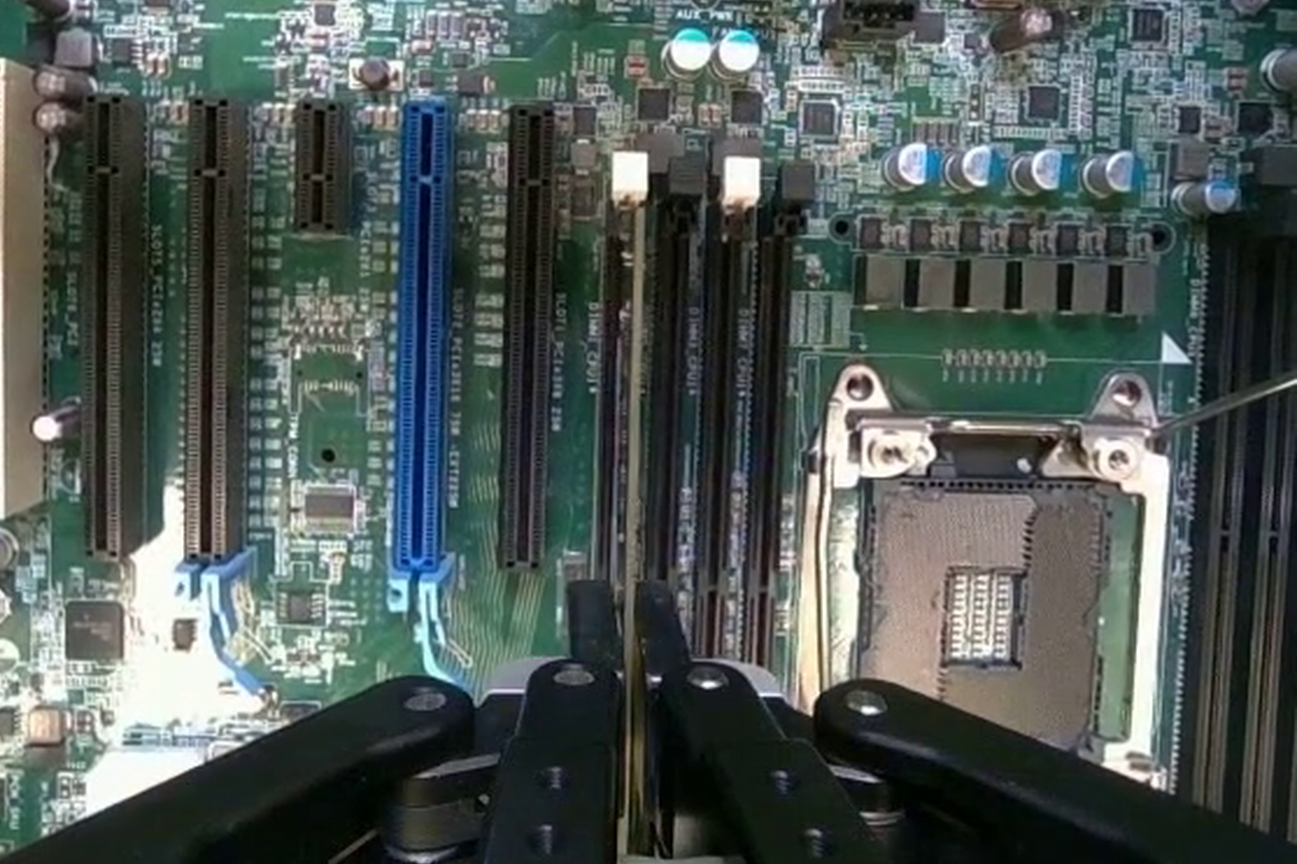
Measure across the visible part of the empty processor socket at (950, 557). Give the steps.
Physical size ~ 7.1 cm
Edge pixels: (804, 549), (1139, 569)
Apparent size = sqrt((1139 - 804)**2 + (569 - 549)**2) = 336 px
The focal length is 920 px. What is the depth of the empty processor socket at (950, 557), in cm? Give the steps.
Depth = focal length * physical size / apparent size = 920 * 7.1 / 336 = 19.4 cm
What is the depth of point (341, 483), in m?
0.19
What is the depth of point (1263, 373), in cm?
18.5
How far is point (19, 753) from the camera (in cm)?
18.6
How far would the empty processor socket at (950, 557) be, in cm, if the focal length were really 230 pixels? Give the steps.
Depth = focal length * physical size / apparent size = 230 * 7.1 / 336 = 4.9 cm
